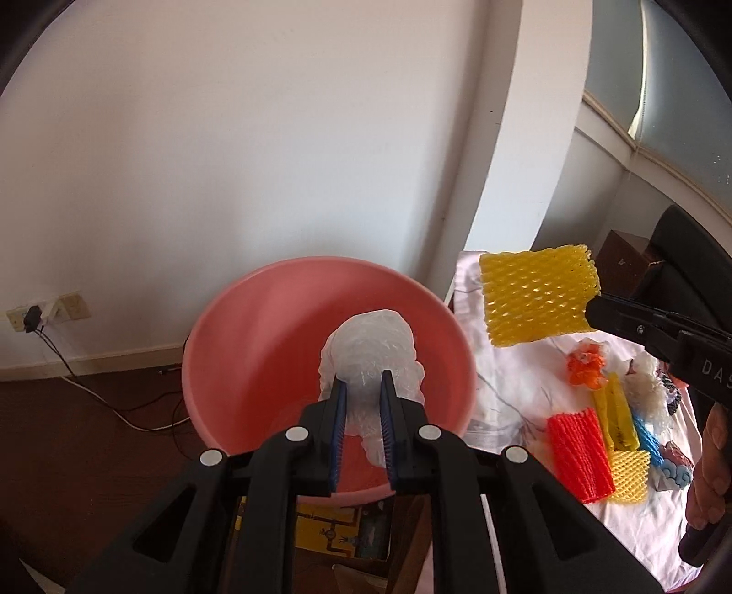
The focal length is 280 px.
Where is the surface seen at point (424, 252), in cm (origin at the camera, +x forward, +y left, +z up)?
(75.7, -16.9, 15.7)

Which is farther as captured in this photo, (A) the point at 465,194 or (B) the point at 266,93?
(A) the point at 465,194

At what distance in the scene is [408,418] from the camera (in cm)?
8.5

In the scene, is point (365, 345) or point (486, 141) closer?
point (365, 345)

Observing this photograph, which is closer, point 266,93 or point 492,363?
point 492,363

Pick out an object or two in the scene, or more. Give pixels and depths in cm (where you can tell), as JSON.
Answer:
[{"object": "orange scrap", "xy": [586, 365], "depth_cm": 22.6}, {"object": "pink basin", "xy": [256, 347], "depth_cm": 27.1}, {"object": "red foam net", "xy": [579, 450]}, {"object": "crumpled clear plastic wad", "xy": [371, 347]}]

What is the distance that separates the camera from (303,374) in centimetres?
34.2

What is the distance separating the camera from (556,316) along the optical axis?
13.9 cm

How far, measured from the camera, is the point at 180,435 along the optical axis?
1.857 feet

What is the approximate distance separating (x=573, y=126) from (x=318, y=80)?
616 mm

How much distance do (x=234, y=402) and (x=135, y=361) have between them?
0.71m

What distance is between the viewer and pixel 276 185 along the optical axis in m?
0.50

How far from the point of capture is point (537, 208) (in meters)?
0.61

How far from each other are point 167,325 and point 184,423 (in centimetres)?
26.7

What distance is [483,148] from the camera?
491 mm

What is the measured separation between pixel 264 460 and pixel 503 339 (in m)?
0.15

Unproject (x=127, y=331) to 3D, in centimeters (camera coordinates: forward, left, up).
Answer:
(58.1, 66.1, -6.0)

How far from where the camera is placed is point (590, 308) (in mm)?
121
